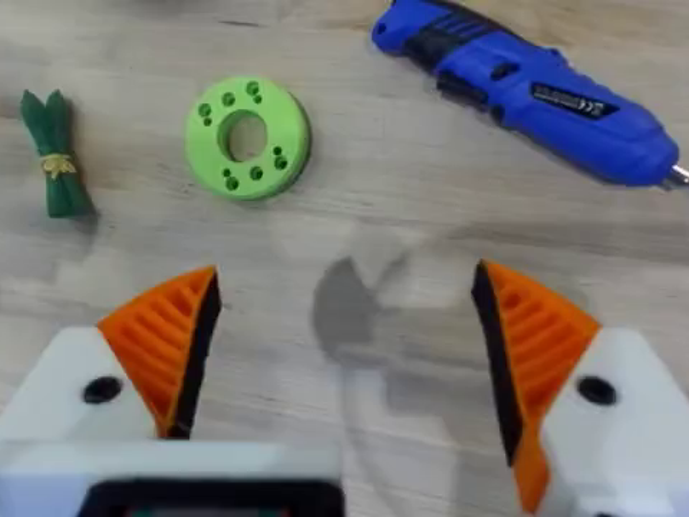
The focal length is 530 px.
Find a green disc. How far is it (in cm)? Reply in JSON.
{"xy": [243, 98], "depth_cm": 37.3}
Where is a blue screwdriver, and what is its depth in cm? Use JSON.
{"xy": [510, 76], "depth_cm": 32.4}
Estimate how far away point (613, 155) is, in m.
0.313
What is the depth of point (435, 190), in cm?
37.0
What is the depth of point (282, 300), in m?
0.387
